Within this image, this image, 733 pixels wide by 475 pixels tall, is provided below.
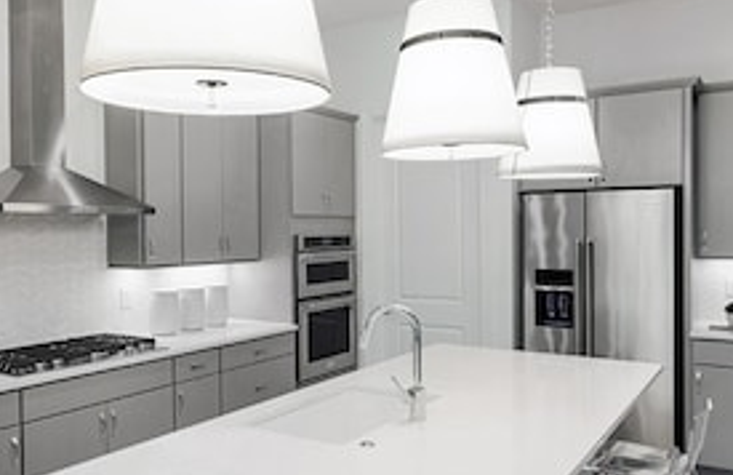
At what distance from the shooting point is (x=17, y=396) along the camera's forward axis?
9.78 feet

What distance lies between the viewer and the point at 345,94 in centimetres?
571

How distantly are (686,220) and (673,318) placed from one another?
0.59 meters

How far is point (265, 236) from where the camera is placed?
497 cm

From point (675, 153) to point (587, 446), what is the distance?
9.91ft

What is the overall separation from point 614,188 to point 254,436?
335 cm

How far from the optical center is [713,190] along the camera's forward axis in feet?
15.5

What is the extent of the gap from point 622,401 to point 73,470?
1.84m

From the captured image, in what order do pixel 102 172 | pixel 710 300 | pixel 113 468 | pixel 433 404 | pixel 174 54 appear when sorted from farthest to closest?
pixel 710 300
pixel 102 172
pixel 433 404
pixel 113 468
pixel 174 54

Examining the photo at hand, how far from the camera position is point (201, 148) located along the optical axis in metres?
4.49

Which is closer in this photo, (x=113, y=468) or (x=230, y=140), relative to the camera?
(x=113, y=468)

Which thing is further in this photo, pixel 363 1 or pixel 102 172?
pixel 363 1

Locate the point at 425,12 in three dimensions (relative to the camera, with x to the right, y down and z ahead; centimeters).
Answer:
(15, -61, 209)

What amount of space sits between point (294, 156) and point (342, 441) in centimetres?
289

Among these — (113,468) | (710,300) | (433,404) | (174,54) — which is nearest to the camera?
(174,54)

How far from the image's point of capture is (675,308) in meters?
4.53

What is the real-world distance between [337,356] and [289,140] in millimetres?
1536

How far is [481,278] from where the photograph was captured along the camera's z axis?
5.10 m

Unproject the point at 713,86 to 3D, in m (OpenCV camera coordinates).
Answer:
(2.06, -0.89, 4.71)

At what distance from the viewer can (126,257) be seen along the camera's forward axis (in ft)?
13.5

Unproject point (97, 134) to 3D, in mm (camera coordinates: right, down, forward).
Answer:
(-1519, -566, 4133)

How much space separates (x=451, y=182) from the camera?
5.22 metres

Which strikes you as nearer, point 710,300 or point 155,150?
point 155,150
